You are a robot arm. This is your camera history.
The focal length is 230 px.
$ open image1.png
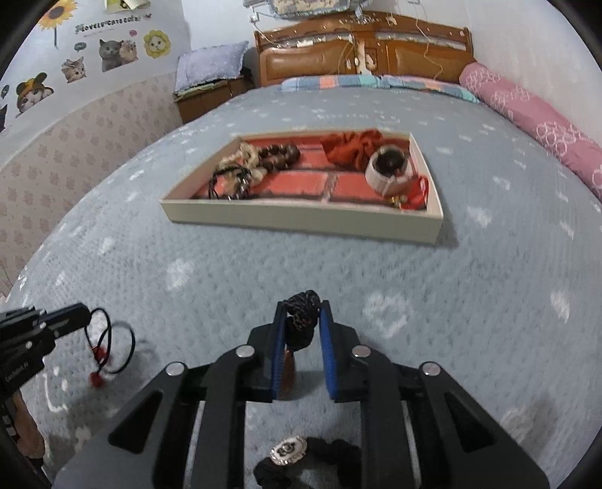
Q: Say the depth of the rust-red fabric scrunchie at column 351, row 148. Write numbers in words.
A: Twenty-nine centimetres.
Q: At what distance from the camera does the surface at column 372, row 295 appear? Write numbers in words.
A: Seventeen centimetres.
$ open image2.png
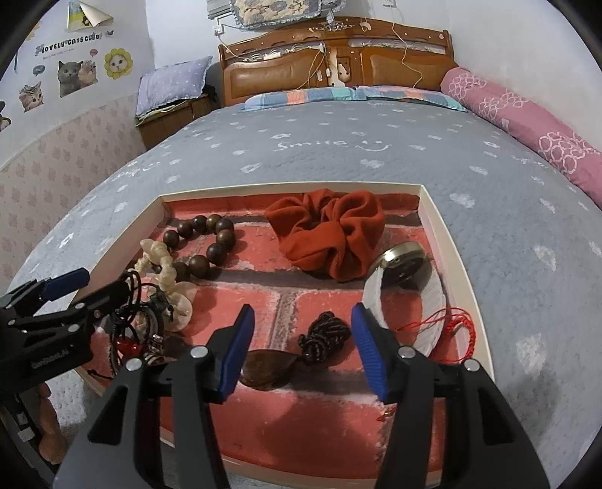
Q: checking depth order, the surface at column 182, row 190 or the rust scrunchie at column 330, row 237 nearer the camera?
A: The rust scrunchie at column 330, row 237.
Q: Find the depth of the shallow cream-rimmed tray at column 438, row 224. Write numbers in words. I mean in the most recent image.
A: Seventeen centimetres.
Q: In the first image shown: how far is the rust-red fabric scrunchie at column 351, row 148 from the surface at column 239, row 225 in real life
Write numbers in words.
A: Eighteen centimetres.
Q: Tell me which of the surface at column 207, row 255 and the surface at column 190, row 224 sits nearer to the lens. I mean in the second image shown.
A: The surface at column 207, row 255.
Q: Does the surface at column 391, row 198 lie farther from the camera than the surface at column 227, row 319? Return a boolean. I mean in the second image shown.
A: True
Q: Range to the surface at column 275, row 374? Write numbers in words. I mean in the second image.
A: Twelve centimetres.
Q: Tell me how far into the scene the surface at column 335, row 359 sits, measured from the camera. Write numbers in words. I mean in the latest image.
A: Thirteen centimetres.
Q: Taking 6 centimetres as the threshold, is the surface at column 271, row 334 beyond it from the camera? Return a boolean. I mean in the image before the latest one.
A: True
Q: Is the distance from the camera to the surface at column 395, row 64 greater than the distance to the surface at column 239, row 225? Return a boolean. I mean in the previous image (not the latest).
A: True
